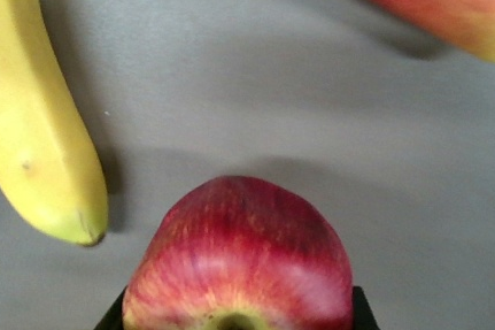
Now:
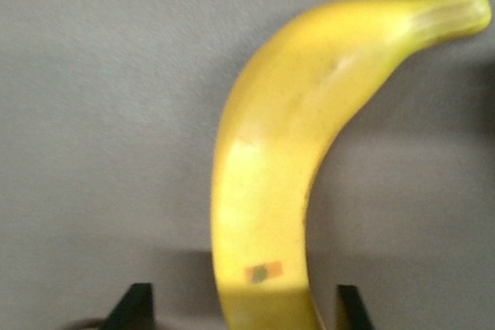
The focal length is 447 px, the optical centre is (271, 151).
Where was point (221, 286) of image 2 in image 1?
out of view
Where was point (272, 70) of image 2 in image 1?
out of view
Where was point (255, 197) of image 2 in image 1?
out of view
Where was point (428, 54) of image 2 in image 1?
out of view
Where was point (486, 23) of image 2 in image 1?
out of view
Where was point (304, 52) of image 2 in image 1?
out of view
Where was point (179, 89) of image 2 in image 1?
out of view
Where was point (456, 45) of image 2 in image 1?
out of view
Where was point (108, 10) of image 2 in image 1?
out of view
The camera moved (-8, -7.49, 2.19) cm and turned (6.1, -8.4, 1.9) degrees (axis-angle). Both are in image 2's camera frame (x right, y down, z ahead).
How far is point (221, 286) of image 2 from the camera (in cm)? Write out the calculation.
Match in image 1: out of view, so can't triangulate
Estimated depth ~ 14.4 cm
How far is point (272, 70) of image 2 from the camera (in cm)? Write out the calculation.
Match in image 1: out of view, so can't triangulate
Estimated depth ~ 13.8 cm
